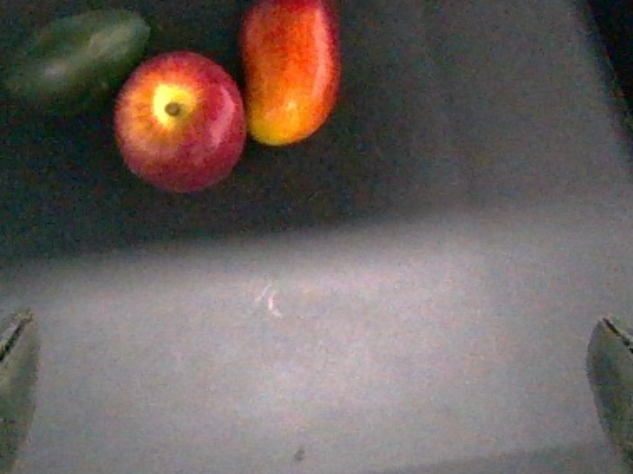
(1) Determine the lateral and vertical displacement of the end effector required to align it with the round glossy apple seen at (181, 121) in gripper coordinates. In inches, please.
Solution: left by 2.0 in, down by 3.2 in
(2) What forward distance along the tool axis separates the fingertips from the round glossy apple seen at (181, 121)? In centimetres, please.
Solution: approximately 25.7 cm
